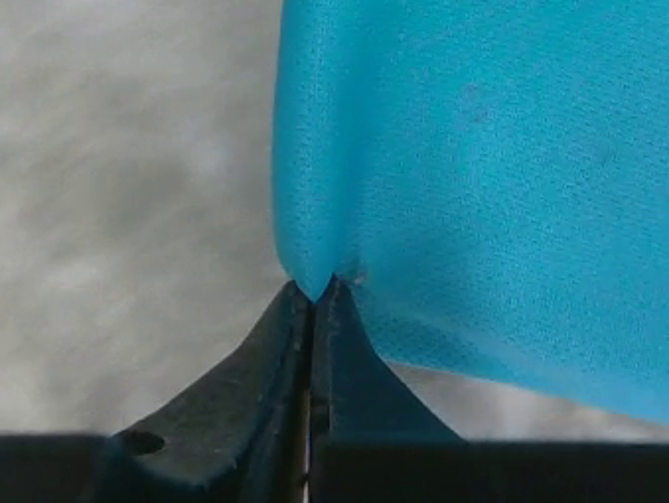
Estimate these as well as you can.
**Question:** Based on this photo, what's the distance between the spot at pixel (472, 99) and the spot at pixel (34, 12)?
A: 7.8 cm
B: 3.5 cm
C: 2.3 cm
D: 5.2 cm
**Answer:** A

**Question:** Need depth of the spot at pixel (34, 12) from the camera.
A: 23.6 cm
B: 7.6 cm
C: 13.4 cm
D: 41.4 cm
**Answer:** C

**Question:** How far would I have to move to get from the spot at pixel (634, 107) to the spot at pixel (628, 498) in a straight line?
A: 5.0 cm
B: 10.8 cm
**Answer:** B

**Question:** Looking at this photo, what's the depth of the spot at pixel (431, 182)?
A: 13.4 cm
B: 6.4 cm
C: 9.3 cm
**Answer:** A

